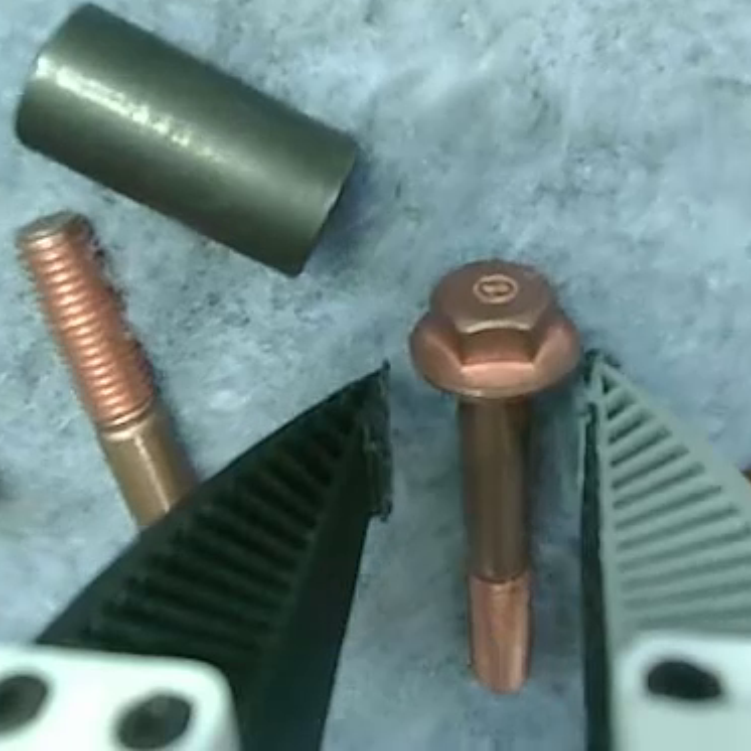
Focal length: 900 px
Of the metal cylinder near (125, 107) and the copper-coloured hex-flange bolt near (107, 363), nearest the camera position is the metal cylinder.
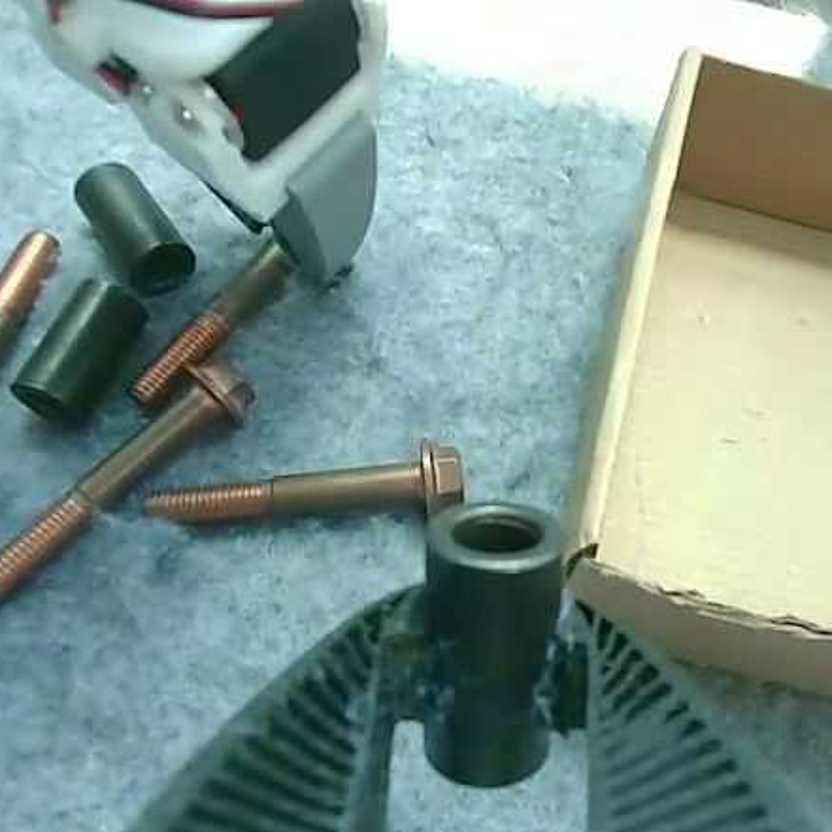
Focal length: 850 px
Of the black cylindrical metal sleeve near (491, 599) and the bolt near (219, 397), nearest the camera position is the black cylindrical metal sleeve.
